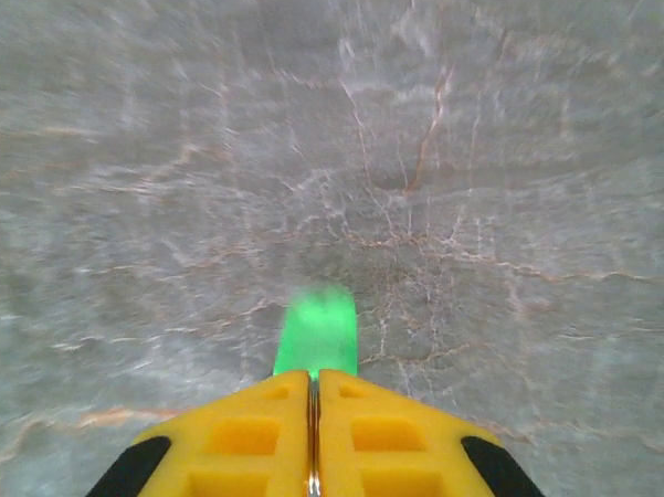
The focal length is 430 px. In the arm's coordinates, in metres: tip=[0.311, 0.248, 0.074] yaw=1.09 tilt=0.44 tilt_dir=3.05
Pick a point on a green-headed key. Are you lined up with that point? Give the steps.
Green-headed key: pixel (316, 337)
Going straight down, the gripper lands at: (340, 331)
Error right in the picture ≈ -0.008 m
Error up in the picture ≈ -0.003 m
Picture right, in the arm's axes = (cos(yaw), sin(yaw)) = (cos(1.09), sin(1.09)) = (0.462, 0.887)
Picture up, in the arm's axes = (-sin(yaw), cos(yaw)) = (-0.887, 0.462)
Move = error right · picture right + error up · picture up = -0.008 · (0.462, 0.887) + (-0.003) · (-0.887, 0.462) = (-0.001, -0.008) m
Goal = tip + move = (0.311, 0.248) + (-0.001, -0.008) = (0.310, 0.240) m
Distance to move = √((-0.001)² + (-0.008)²) = 0.008 m
Lined up (within 0.02 m)? 0.008 < 0.02, so yes
